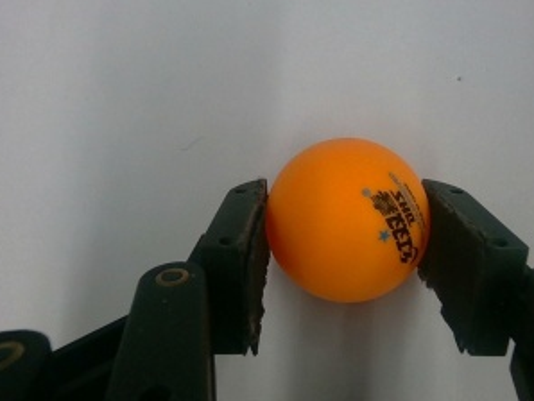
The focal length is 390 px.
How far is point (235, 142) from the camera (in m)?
0.126
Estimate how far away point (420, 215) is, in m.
0.076
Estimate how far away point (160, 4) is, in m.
0.136
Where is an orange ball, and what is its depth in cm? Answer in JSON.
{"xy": [348, 204], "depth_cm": 6.9}
